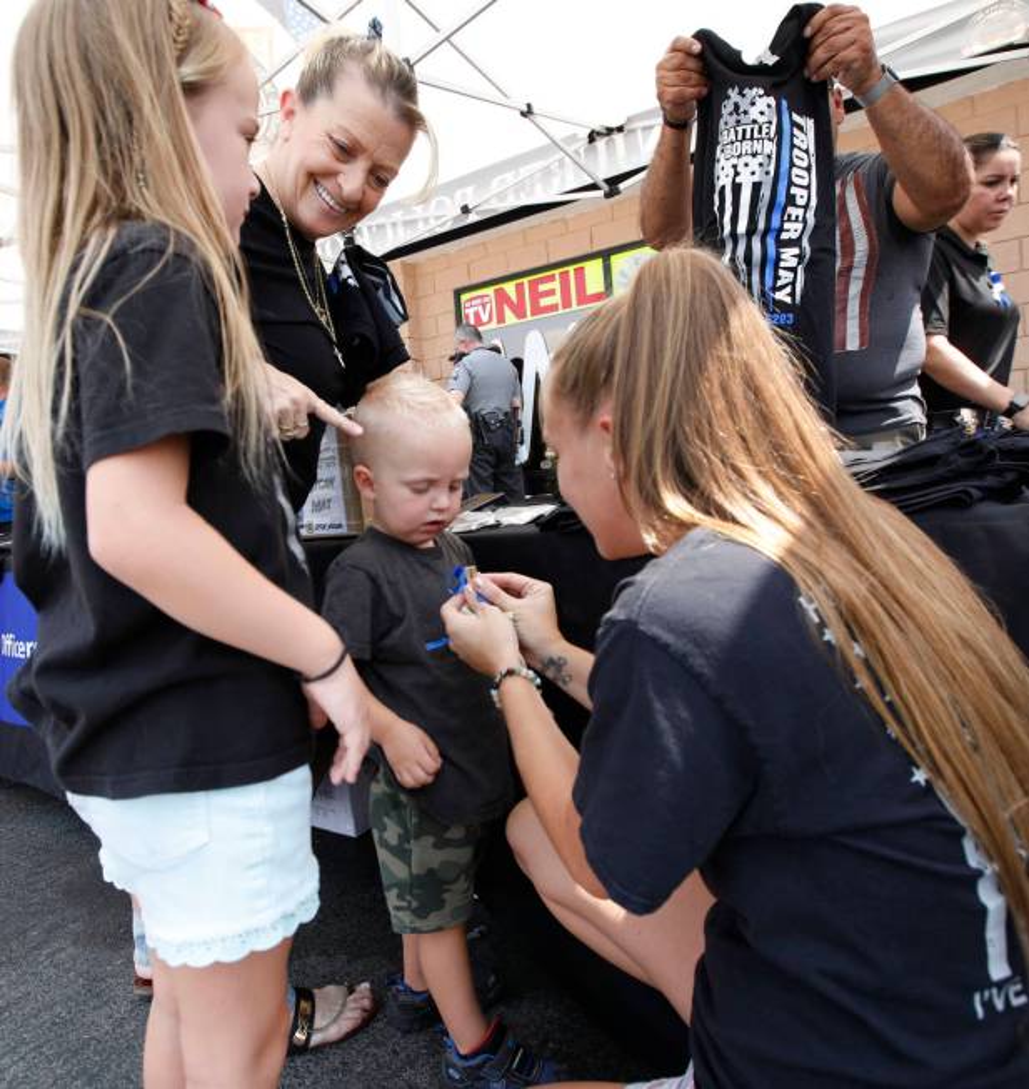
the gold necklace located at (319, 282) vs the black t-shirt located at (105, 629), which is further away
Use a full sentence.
Between the black t-shirt located at (105, 629) and the gold necklace located at (319, 282), the one that lies farther from the camera is the gold necklace.
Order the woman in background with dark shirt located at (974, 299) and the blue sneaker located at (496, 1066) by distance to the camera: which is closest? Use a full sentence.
Between the woman in background with dark shirt located at (974, 299) and the blue sneaker located at (496, 1066), the one closer to the camera is the blue sneaker.
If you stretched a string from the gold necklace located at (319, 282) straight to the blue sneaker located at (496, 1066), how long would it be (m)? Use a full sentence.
A string stretched from the gold necklace located at (319, 282) to the blue sneaker located at (496, 1066) would measure 1.086 m.
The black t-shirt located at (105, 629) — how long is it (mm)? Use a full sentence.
The maximum extent of the black t-shirt located at (105, 629) is roughly 502 mm.
